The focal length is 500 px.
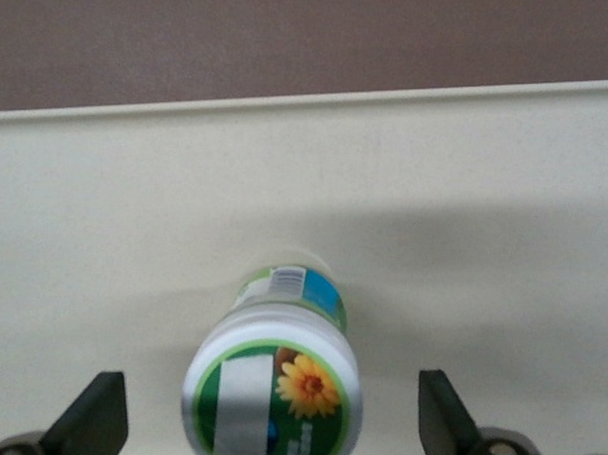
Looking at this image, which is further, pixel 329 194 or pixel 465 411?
pixel 329 194

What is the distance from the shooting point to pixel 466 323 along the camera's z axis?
0.23 metres

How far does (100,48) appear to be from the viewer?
21.7cm

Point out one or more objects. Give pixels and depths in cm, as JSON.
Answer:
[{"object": "green gum", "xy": [272, 406], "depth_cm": 14.7}]

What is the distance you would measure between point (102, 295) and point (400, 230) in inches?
5.51

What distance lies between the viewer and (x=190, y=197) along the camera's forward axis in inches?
8.84

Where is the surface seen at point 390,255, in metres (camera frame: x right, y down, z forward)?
(0.039, 0.012, 0.225)

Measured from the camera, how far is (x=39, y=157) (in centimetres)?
22.4

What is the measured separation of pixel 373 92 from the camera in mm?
208

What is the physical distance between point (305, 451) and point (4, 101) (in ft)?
0.65

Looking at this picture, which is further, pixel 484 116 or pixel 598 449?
pixel 598 449

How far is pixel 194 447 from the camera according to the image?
0.494 ft

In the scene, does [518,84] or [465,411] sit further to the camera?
[518,84]

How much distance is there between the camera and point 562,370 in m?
0.23

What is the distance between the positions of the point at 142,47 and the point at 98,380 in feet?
0.48

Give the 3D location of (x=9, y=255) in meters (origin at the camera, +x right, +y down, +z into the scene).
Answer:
(-0.137, 0.013, 0.231)

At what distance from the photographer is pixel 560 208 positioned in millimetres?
219

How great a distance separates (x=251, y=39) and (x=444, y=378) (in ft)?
0.52
